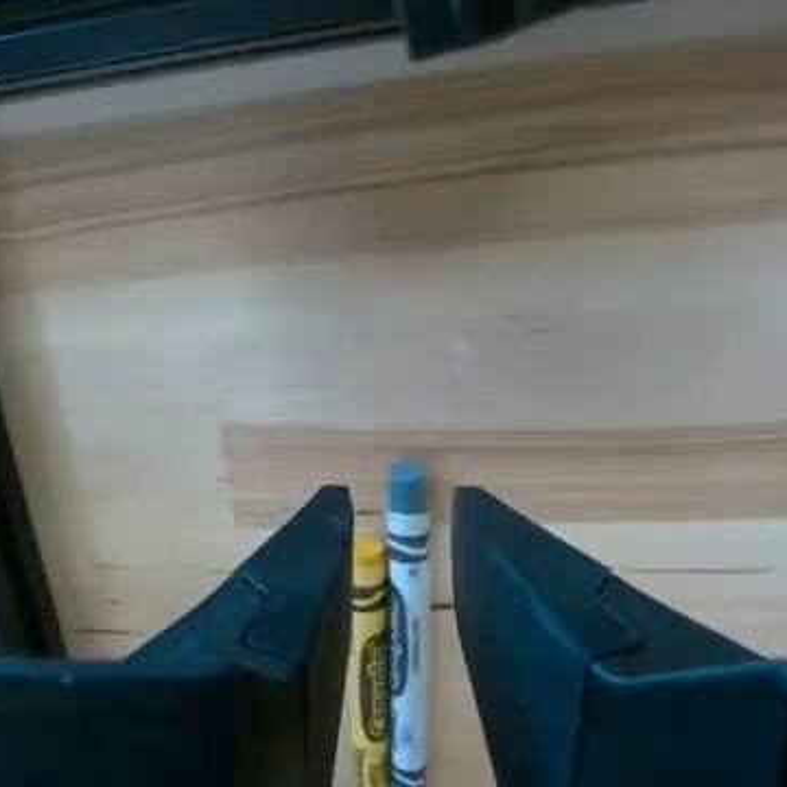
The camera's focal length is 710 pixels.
the yellow crayon at (x=370, y=554) offset left or right (millimeters; positive means left) = 5
